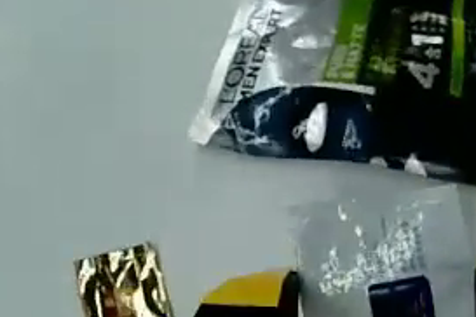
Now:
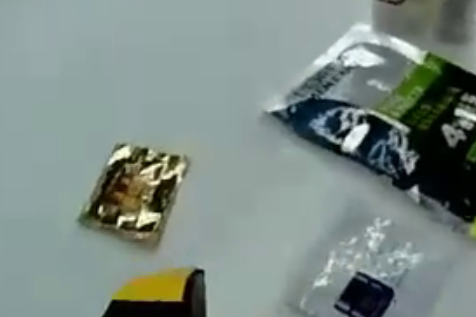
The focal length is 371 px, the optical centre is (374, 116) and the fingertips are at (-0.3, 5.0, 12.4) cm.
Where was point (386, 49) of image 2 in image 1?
out of view
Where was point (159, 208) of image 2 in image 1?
[160, 315]
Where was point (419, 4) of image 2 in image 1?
out of view
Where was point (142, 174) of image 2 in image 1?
[119, 286]
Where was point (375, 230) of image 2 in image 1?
[380, 228]
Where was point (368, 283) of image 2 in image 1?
[391, 290]
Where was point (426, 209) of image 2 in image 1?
[433, 178]
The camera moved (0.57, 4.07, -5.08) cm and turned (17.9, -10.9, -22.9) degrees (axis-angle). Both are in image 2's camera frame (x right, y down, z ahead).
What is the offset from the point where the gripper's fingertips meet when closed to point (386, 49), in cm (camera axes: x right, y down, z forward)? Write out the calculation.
In image 1: out of view, so can't triangulate
Depth ≈ 28.4 cm
Right of the camera = (x − centre x) × depth ÷ focal length = (386 − 374) × 28.4 ÷ 371 = 0.9 cm
Down from the camera = (y − centre y) × depth ÷ focal length = (49 − 116) × 28.4 ÷ 371 = -5.1 cm
From the fingertips = (right, down, depth) − fingertips = (0.9, -5.1, 28.4) − (-0.3, 5.0, 12.4) = (1.2, -10.1, 16.0) cm
Is that point where the fingertips would close? no
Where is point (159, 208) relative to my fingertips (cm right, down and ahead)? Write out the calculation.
In image 1: (160, 315)
Lens distortion: significant, but it mostly cancels in the depth
Without the rotation = (160, 315) rotated by (-17.9, 10.9, 22.9) degrees = (127, 354)
Disparity in y = 354 − 208 = 146 px
Pixels from centre = 354 − 116 = 238 px
Depth = (focal length × move down − pixels from centre × move ahead) ÷ disparity = (371 × 4.07 − 238 × (-5.08)) ÷ 146 = (1509.97 − (-1209.04)) ÷ 146 = 2719.01 ÷ 146 = 18.6 cm
Right of the camera ≈ -12.6 cm
Down from the camera ≈ 5.4 cm
From the fingertips = (right, down, depth) − fingertips = (-12.6, 5.4, 18.6) − (-0.3, 5.0, 12.4) = (-12.3, 0.4, 6.2) cm
Is that point where the fingertips would close? no
